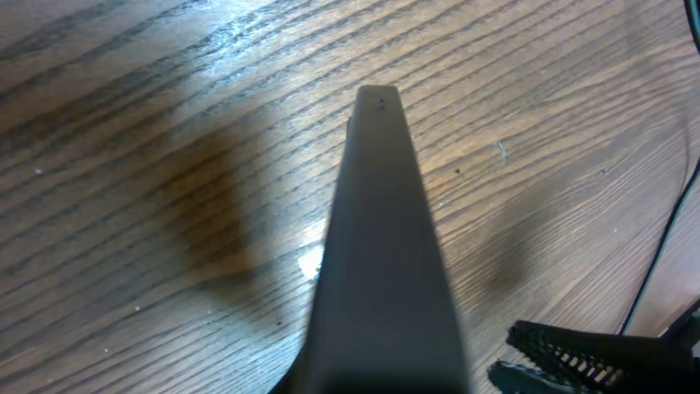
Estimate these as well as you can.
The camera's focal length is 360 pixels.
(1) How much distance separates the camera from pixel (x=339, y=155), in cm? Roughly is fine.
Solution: 15 cm
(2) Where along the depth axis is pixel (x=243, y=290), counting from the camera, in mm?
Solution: 152 mm
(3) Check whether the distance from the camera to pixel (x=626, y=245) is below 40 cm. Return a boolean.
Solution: True
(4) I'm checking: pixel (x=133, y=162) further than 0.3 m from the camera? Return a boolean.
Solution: False
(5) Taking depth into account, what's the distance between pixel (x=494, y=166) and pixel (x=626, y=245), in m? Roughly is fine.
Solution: 0.21 m
